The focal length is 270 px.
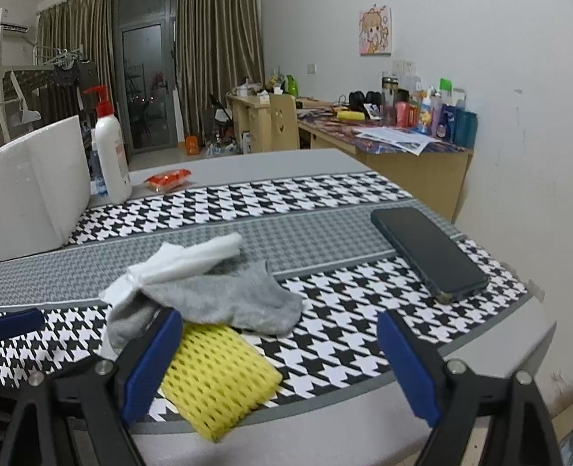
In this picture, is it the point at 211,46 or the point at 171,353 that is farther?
the point at 211,46

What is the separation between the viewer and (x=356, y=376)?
0.525 feet

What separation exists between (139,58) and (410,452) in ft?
14.076

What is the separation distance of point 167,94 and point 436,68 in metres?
3.534

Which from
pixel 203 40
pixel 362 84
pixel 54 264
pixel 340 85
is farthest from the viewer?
pixel 203 40

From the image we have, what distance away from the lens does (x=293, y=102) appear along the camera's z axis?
3.193ft

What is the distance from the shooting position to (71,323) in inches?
7.08

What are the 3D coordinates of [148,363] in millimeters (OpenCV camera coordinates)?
(-46, 43, 74)

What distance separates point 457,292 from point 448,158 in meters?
0.813

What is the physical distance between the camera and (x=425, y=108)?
920 mm

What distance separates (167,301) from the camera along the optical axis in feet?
0.538

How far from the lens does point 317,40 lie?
5.809 ft

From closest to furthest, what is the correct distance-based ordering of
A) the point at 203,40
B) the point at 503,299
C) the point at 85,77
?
the point at 503,299
the point at 85,77
the point at 203,40

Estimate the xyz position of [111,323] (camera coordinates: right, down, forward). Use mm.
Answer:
(-114, 59, 142)

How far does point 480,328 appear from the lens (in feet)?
0.601

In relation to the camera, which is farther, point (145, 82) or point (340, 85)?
point (145, 82)

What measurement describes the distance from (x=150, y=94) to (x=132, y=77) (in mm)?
407

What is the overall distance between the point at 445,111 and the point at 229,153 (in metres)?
2.004

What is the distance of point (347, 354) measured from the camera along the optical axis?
176 mm

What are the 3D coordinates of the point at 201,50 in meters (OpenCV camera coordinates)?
(-1.127, -2.466, 2.899)

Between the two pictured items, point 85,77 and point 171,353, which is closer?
point 171,353

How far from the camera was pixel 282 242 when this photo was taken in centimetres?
29.6

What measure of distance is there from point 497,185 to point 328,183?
790 millimetres
